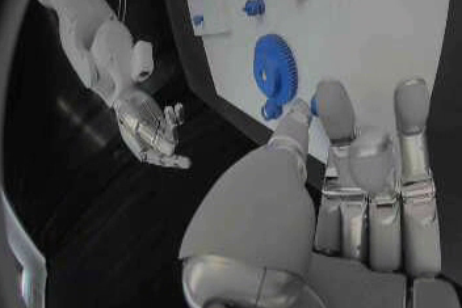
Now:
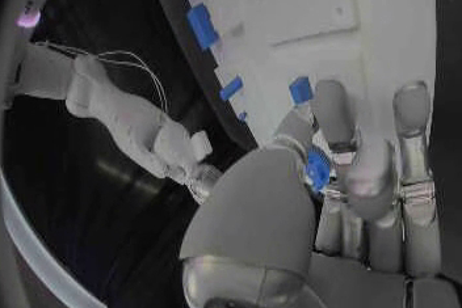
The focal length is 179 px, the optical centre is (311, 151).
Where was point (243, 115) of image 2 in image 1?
[199, 22]
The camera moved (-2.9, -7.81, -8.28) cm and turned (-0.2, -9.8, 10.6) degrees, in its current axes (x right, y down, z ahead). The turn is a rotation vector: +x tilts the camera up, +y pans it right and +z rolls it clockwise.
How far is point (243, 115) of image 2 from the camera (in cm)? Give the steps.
Same point in image 1: (199, 22)
Lens distortion: too large to triangulate
Depth by eye ≈ 32.6 cm
